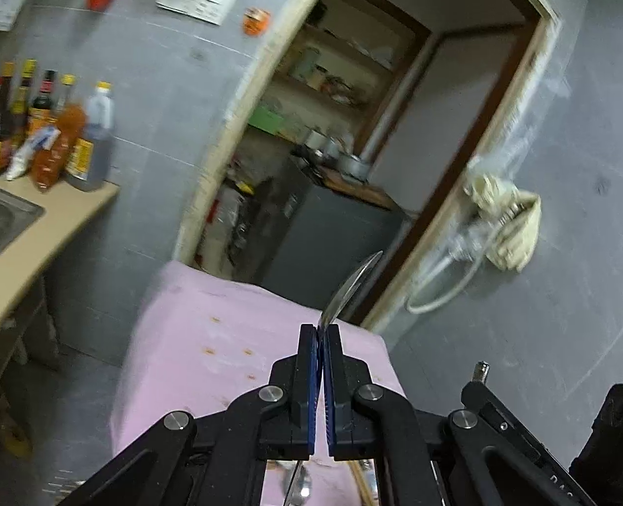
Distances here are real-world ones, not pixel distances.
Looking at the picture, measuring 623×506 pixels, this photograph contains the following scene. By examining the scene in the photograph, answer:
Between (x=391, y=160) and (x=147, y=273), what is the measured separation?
1422mm

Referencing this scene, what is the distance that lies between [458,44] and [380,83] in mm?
644

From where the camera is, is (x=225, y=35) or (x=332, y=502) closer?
(x=332, y=502)

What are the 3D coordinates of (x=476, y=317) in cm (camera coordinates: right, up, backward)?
(50.7, -19.7, -82.4)

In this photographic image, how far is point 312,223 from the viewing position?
121.9 centimetres

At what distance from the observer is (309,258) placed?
4.266 ft

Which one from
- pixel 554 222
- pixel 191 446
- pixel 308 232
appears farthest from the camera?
pixel 308 232

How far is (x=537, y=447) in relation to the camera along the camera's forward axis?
0.101 m

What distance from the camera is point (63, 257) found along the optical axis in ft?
2.320

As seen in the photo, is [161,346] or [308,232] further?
[308,232]

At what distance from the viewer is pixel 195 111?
625mm

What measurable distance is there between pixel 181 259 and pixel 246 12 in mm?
675

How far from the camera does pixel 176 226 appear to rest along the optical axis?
0.760 meters

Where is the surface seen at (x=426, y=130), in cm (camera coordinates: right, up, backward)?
(60.4, 65.0, -143.6)

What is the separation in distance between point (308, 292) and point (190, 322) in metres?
0.977

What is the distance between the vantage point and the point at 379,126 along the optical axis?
6.114 feet

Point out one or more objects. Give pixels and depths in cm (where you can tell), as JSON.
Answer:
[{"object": "counter", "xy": [0, 268]}, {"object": "metal spoon", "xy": [353, 286]}, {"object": "doorway", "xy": [371, 133], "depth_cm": 188.4}]

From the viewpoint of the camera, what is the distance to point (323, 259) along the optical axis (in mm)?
1319
